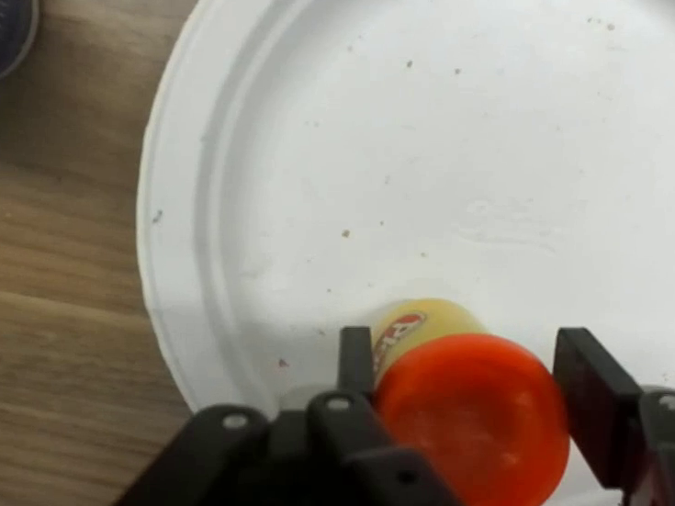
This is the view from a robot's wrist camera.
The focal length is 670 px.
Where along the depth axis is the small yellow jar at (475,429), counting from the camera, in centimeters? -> 15.7 centimeters
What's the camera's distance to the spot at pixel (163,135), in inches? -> 7.2 inches
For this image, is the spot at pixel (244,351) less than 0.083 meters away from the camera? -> nope
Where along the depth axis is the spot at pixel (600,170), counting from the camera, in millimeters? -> 209 millimeters
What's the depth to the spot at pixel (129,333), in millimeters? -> 212 millimeters
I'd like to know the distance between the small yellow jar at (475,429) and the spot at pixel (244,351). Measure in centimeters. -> 7.8 centimeters
